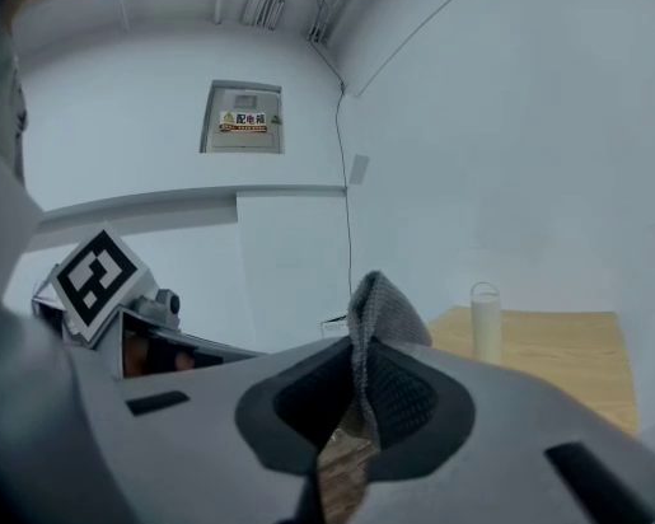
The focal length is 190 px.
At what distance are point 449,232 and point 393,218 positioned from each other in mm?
338

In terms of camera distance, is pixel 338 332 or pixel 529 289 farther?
pixel 338 332

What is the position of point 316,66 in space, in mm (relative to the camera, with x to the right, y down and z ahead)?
(-154, -1497, 1074)

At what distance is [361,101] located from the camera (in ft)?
3.245

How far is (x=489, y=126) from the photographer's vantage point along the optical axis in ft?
1.390

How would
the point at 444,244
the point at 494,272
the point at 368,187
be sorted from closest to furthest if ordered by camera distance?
the point at 494,272, the point at 444,244, the point at 368,187

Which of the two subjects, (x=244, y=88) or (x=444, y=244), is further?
(x=244, y=88)

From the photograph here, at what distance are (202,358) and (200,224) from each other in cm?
106.2

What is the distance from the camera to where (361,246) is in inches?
47.59

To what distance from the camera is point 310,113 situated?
1.056 metres

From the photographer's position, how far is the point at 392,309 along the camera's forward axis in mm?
105

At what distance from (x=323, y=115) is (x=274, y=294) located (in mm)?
1174

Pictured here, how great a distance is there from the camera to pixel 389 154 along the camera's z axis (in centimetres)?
89.0

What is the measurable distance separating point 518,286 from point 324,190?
1075 millimetres

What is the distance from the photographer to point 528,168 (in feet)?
1.159

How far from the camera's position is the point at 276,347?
39.63 inches

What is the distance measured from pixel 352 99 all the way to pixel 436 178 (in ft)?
2.892

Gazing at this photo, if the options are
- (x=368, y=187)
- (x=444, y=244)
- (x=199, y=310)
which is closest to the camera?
(x=444, y=244)

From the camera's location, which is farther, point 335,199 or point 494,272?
point 335,199

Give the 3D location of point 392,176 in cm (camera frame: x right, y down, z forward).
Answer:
(33.5, -45.4, 90.9)

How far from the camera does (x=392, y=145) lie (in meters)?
0.859

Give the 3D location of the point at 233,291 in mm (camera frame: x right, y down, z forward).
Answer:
(-501, 162, 998)

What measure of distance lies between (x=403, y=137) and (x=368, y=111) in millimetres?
394
